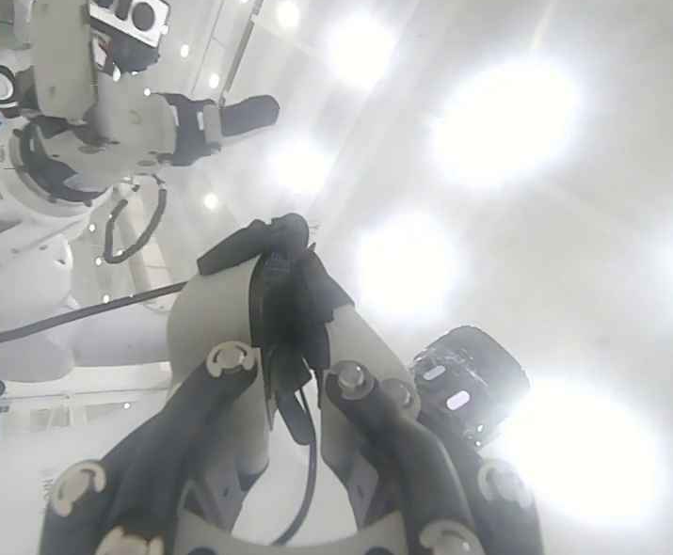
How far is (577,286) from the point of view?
3.52 m

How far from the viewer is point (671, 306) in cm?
315.3

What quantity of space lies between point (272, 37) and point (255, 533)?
6356mm

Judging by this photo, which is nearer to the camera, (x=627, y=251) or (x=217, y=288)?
(x=217, y=288)

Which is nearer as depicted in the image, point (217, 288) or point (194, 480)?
point (194, 480)

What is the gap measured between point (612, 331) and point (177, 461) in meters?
3.90

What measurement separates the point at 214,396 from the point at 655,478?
4.18 m

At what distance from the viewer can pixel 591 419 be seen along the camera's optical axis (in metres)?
3.47

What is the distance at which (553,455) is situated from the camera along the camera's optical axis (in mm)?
3623

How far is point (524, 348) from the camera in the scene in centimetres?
375.7

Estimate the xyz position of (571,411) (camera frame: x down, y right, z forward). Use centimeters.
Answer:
(106.4, 183.6, 354.0)

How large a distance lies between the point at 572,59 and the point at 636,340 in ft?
7.46

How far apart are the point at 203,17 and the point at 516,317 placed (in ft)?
20.07

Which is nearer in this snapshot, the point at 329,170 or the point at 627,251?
the point at 627,251

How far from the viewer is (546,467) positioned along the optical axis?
3649 mm

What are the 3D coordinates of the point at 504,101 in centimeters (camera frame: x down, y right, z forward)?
(-158.3, 146.6, 388.9)

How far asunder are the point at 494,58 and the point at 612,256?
2020 millimetres

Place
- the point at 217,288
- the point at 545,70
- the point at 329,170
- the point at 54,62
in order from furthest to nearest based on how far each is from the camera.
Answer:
the point at 329,170, the point at 545,70, the point at 54,62, the point at 217,288

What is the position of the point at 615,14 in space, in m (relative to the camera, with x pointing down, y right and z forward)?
(-2.037, 2.121, 3.428)

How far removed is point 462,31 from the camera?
4.10 metres

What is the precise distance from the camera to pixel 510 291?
384.0 centimetres

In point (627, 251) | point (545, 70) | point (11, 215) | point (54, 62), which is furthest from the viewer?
point (545, 70)

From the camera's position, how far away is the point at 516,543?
0.07 metres
